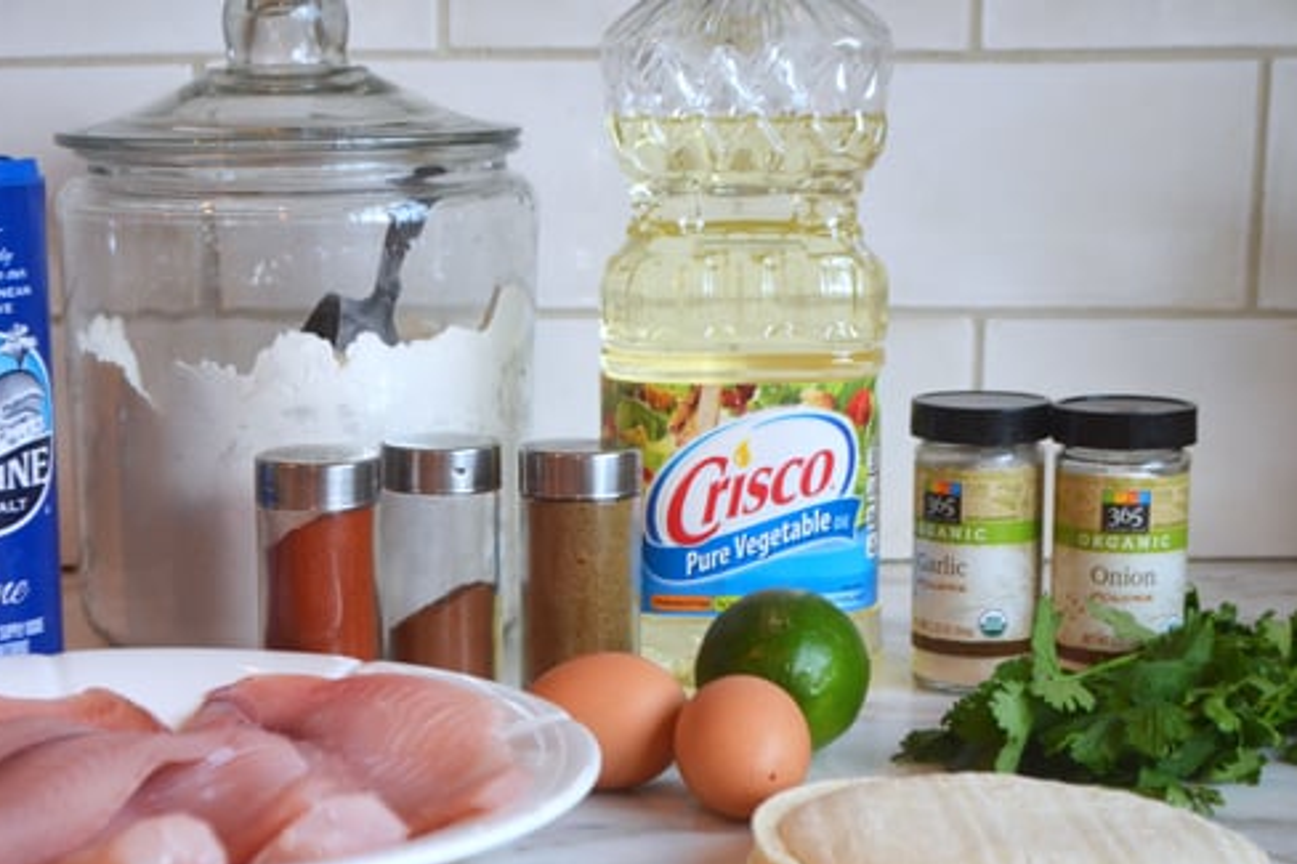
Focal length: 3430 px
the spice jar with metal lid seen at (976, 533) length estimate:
0.4ft
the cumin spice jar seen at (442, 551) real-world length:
0.3ft
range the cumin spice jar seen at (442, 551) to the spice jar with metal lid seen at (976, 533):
0.7ft
